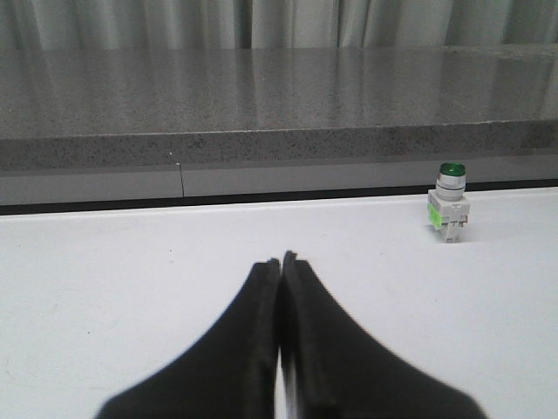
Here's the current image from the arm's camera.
(1) How far from the camera would you say the surface at 223,20 is in cm? Digits only.
Solution: 105.5
(2) Of the surface at 513,226 and the surface at 347,321, which sits deeper in the scene?
Solution: surface at 513,226
(3) Estimate, in the real 3D scene, the distance from the surface at 188,223 to the surface at 223,20. Measure in cm. Digits only.
Solution: 72.4
